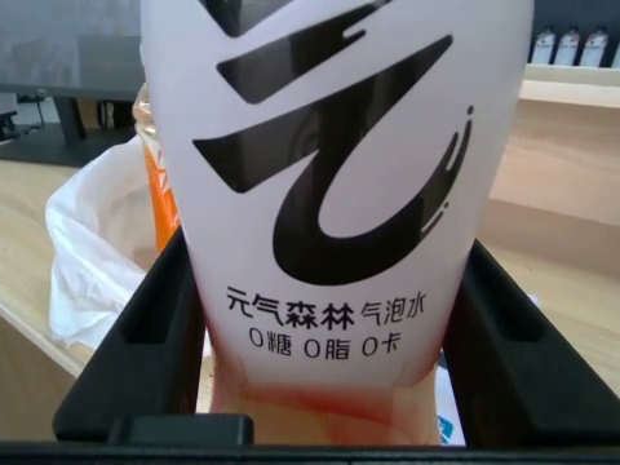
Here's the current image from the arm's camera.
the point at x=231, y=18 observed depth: 5.6cm.
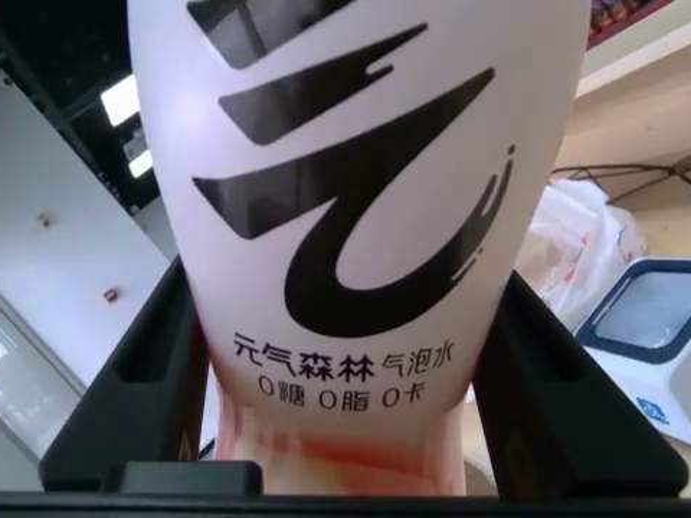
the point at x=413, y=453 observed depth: 9.5cm.
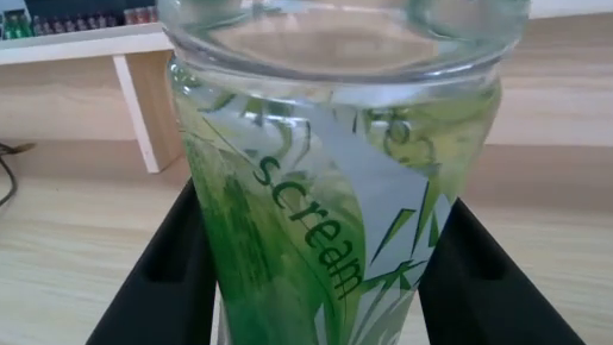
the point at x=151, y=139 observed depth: 50.6cm.
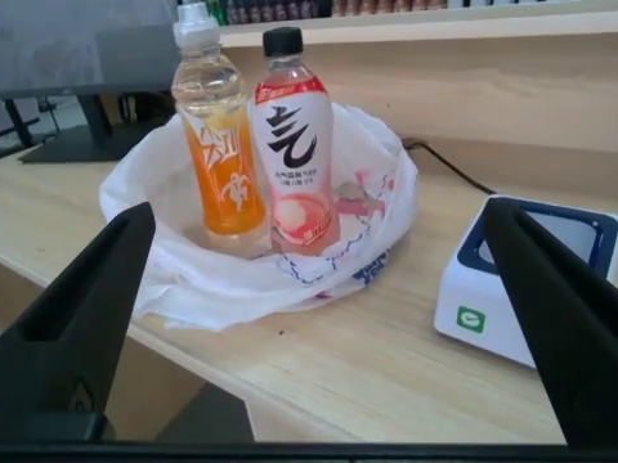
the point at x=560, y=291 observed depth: 8.7cm.
